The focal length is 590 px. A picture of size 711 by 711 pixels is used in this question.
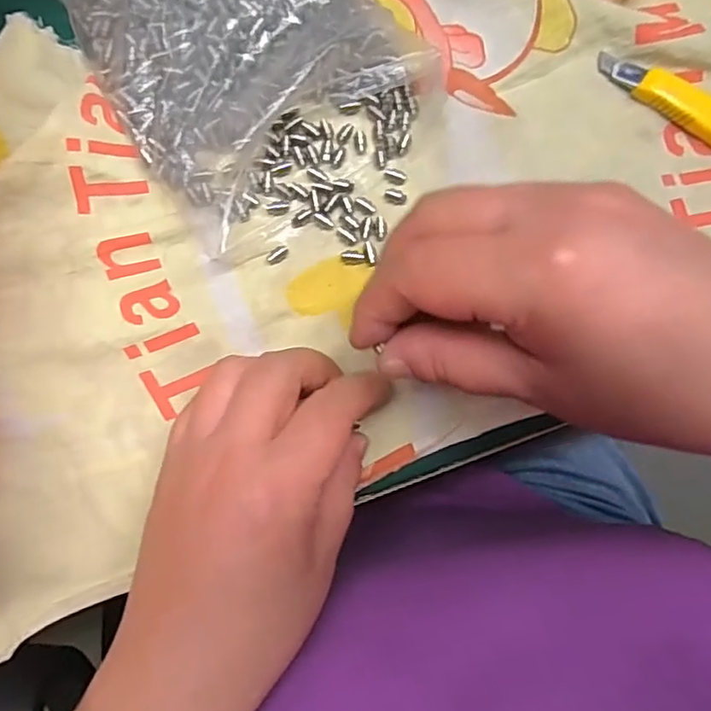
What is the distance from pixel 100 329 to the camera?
0.817 ft

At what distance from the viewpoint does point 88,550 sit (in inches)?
9.63

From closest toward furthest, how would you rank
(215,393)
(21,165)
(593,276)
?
(593,276), (215,393), (21,165)

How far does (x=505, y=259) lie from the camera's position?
0.163 m

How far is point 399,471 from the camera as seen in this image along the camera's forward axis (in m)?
0.260

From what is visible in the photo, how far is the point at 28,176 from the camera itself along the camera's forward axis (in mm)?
245

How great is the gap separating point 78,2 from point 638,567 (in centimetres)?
35.1

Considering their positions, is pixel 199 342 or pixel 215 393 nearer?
pixel 215 393

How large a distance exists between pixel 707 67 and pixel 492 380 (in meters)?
0.223

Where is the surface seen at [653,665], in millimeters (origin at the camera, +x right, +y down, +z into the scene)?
(92, 98, 219)

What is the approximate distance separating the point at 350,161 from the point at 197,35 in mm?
94

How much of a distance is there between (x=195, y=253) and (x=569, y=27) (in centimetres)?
21.2

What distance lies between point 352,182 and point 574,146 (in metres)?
0.110

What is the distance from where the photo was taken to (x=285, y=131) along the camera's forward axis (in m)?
0.271

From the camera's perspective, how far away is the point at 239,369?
0.225 meters

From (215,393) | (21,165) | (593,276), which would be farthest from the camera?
(21,165)

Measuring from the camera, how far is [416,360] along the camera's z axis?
20.2 cm

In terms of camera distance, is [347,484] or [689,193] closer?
[347,484]

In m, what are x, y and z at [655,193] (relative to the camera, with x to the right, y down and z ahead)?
(0.137, -0.078, 0.297)

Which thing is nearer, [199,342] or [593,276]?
[593,276]

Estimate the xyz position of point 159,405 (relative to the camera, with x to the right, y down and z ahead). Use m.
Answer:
(-0.088, 0.021, 0.253)

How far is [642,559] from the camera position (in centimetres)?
25.5

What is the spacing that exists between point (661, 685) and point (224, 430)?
0.522 feet
